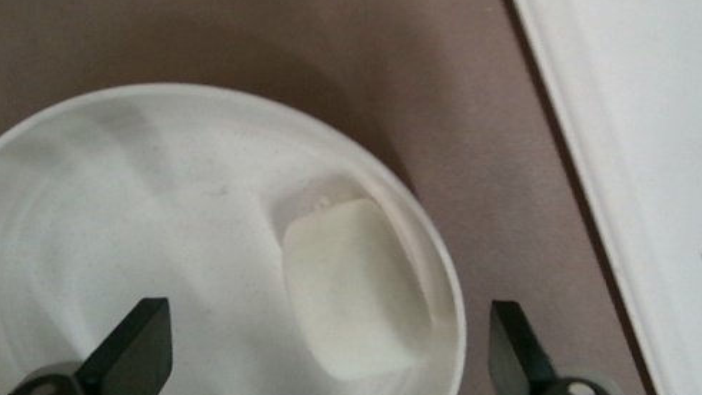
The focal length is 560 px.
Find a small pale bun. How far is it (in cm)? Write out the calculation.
Position in the image: (353, 285)
Edges: (324, 209), (384, 374)
Size in the image = sqrt((384 - 324)**2 + (374 - 209)**2) = 176 px
Real size ~ 6.7 cm
Depth = focal length * real size / size in the image = 560 * 6.7 / 176 = 21.3 cm
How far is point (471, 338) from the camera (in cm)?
23.1
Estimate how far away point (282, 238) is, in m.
0.214
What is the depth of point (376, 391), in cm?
23.4
